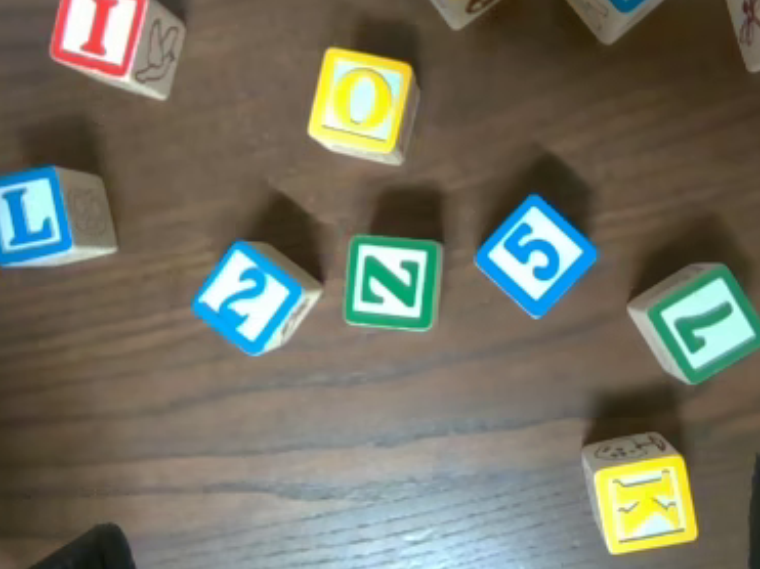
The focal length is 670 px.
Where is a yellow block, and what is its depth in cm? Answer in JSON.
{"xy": [644, 490], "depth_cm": 22.1}
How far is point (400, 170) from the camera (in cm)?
24.9
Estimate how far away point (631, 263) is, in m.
0.245
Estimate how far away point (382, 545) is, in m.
0.262
